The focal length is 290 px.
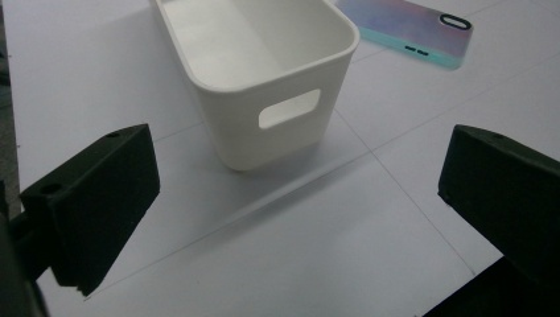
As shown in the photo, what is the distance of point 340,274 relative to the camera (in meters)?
0.183

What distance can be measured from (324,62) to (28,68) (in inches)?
11.76

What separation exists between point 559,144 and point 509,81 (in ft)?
0.242

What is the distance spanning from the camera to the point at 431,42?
0.956ft

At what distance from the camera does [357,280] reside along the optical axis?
0.182m

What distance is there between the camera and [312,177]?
219 mm

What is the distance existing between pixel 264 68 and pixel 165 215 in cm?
16.4

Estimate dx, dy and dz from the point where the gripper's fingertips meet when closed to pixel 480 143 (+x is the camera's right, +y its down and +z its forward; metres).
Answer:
(0.048, 0.001, -0.033)

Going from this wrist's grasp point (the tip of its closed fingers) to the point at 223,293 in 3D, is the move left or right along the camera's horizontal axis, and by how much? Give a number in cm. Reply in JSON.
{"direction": "left", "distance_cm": 3.9}

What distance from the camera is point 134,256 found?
0.187 m

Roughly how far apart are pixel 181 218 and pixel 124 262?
0.044 m

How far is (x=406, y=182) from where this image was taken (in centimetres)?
21.8

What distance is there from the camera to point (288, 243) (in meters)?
0.193

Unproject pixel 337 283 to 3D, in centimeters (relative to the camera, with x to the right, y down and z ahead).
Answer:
(3.6, 7.9, 18.0)

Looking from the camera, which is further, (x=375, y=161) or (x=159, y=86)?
(x=159, y=86)

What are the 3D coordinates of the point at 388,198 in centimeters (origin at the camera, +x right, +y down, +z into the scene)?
(8.0, 2.9, 21.1)

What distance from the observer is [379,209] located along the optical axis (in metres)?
0.206

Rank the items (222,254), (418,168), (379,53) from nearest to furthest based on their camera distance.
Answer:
(222,254) → (418,168) → (379,53)

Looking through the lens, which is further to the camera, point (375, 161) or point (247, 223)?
point (375, 161)

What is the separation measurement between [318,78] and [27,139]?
24.2 centimetres

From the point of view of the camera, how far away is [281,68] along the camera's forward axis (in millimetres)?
276

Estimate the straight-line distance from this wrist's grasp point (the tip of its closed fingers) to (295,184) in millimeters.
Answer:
111

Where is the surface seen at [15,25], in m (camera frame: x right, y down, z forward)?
(-0.287, -0.144, 0.310)

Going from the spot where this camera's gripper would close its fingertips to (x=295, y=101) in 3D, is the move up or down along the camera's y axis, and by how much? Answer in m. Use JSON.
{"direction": "up", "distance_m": 0.047}

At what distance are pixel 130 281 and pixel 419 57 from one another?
1.042 ft

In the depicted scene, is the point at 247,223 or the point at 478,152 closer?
the point at 478,152

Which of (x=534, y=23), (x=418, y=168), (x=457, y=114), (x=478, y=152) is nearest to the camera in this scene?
(x=478, y=152)
